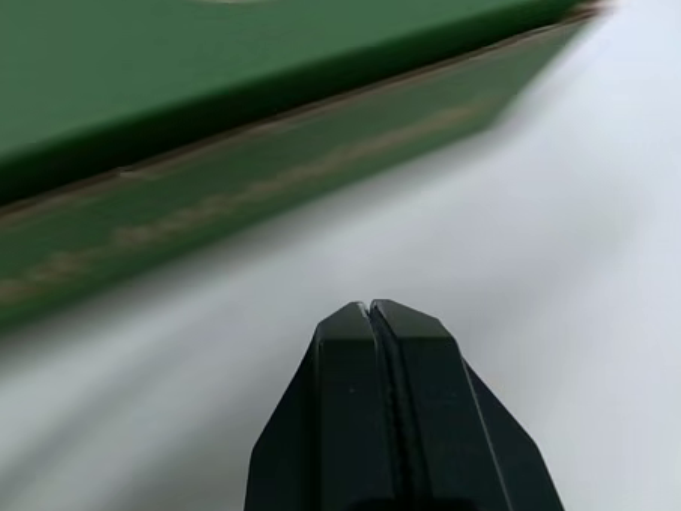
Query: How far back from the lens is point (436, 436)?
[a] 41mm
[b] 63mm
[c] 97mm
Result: b
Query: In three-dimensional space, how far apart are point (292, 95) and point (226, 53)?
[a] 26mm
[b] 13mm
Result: b
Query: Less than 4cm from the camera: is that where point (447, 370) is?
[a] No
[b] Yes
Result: a
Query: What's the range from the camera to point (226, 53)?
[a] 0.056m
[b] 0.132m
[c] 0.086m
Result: c
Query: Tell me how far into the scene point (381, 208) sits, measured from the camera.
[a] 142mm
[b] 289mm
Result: a
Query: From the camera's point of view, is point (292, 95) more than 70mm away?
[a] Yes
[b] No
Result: a
